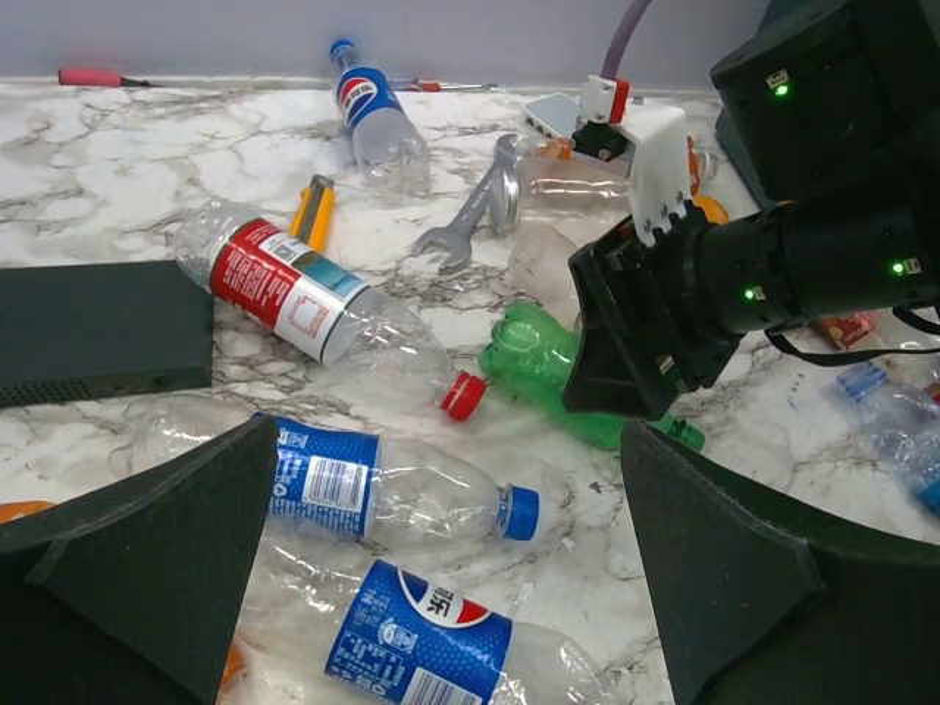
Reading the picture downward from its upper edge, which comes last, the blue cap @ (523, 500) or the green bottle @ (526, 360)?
the blue cap

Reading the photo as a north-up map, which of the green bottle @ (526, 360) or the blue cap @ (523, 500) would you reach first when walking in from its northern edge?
the green bottle

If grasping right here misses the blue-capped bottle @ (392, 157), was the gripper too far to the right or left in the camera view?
right

